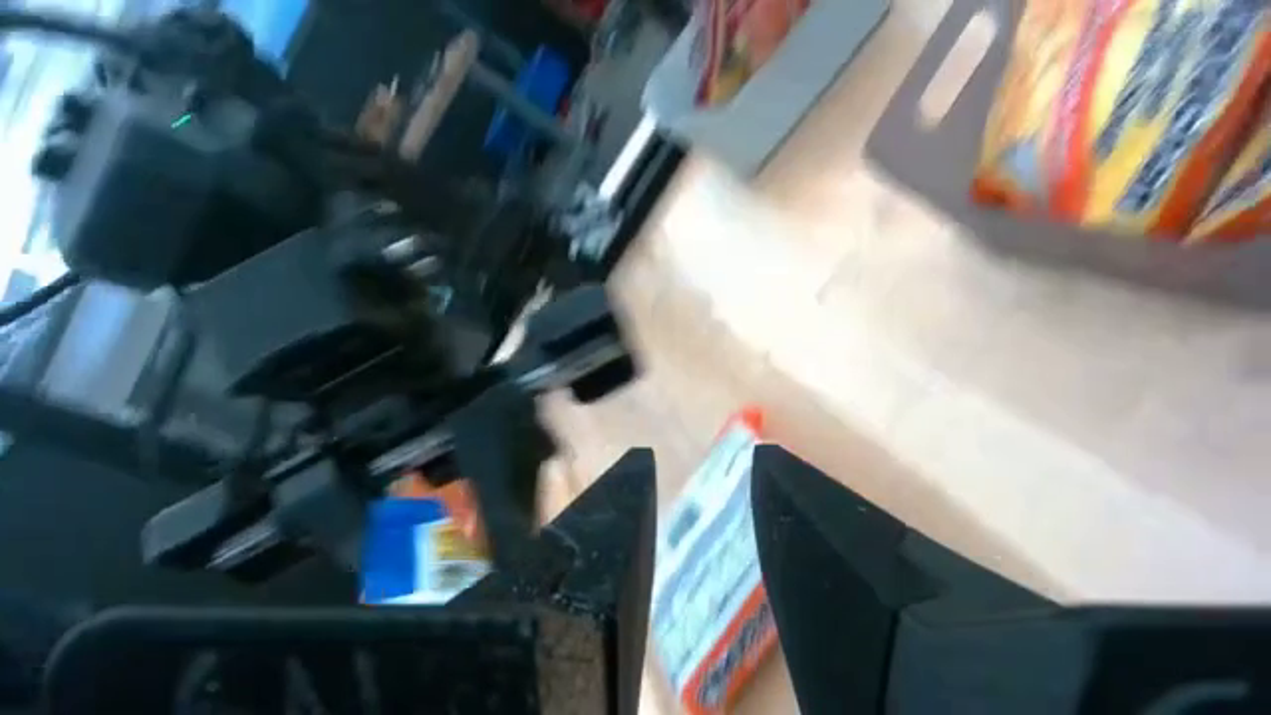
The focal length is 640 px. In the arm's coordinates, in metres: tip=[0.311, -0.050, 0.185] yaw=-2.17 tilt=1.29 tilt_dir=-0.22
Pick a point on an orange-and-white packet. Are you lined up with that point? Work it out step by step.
Orange-and-white packet: pixel (715, 567)
Going straight down, the gripper lands at: (1177, 687)
Gap right in the image: about -0.162 m
Gap up in the image: about 0.089 m
Image right, in the arm's axes = (cos(yaw), sin(yaw)) = (cos(-2.17), sin(-2.17)) = (-0.564, -0.826)
Image up, in the arm's axes = (-sin(yaw), cos(yaw)) = (0.826, -0.564)
Move = gap right * image right + gap up * image up = -0.162 * (-0.564, -0.826) + 0.089 * (0.826, -0.564) = (0.165, 0.084) m
Target = tip + move = (0.311, -0.050) + (0.165, 0.084) = (0.476, 0.034) m
Distance to move = sqrt(0.165^2 + 0.084^2) = 0.185 m
Lined up (within 0.02 m)? 0.185 >= 0.02, so no
